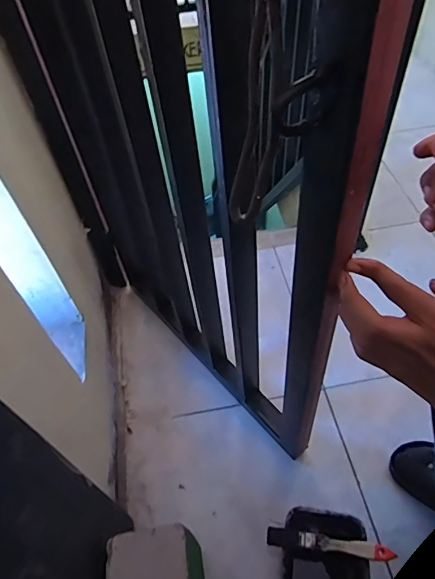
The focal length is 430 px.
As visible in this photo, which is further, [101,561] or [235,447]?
[235,447]

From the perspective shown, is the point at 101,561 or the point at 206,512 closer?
the point at 101,561

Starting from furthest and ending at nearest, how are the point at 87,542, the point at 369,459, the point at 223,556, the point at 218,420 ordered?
the point at 218,420, the point at 369,459, the point at 223,556, the point at 87,542

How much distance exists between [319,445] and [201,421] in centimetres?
23.0

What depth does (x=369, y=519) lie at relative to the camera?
0.731m

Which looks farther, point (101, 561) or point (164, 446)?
point (164, 446)

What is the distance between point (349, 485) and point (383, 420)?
143mm

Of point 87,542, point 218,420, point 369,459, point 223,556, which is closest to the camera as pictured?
point 87,542

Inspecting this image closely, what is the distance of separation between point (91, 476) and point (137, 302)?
0.458 meters

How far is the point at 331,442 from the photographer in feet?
2.646

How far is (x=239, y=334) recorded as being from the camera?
63.7cm

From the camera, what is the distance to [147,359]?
3.094 feet

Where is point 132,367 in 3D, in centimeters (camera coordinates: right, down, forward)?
(-18.4, 16.8, 93.4)

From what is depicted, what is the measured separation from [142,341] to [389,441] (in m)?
0.544

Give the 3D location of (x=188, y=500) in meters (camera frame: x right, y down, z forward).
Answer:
(-0.050, 0.374, 0.765)

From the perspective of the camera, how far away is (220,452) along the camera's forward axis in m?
0.833

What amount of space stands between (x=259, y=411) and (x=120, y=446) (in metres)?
0.271

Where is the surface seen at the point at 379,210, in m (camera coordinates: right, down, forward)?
(0.448, -0.220, 1.195)

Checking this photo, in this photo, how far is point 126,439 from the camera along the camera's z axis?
0.836 metres

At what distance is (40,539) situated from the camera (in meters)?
0.385

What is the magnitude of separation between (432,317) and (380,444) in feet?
1.784

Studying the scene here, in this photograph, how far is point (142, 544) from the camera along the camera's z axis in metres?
0.530

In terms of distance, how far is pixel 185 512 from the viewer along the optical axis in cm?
75.1
